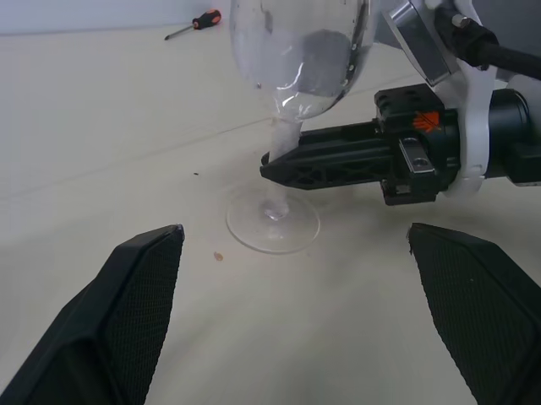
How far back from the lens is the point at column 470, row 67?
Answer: 14.4 cm
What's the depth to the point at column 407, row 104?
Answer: 16.7 cm
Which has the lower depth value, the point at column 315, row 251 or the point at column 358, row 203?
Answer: the point at column 315, row 251
